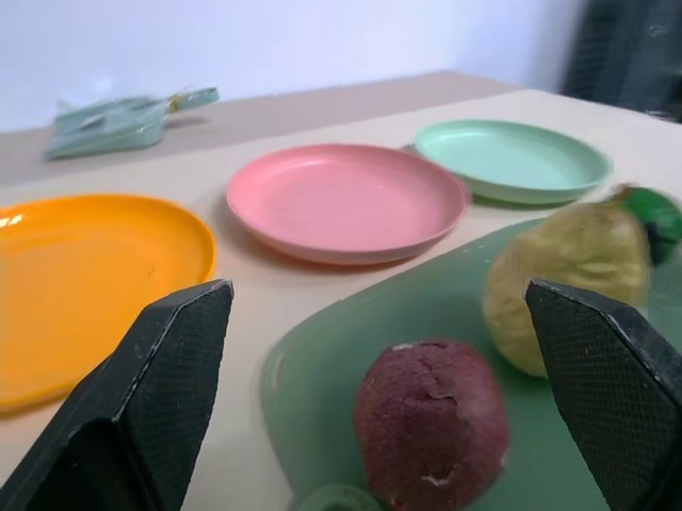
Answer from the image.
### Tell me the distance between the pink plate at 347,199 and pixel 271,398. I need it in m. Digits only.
0.208

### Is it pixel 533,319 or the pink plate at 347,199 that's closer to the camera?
pixel 533,319

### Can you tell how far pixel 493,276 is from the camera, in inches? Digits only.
7.8

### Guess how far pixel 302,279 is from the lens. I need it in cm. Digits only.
27.3

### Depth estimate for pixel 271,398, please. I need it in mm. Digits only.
193

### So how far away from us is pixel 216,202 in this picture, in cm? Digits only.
36.1

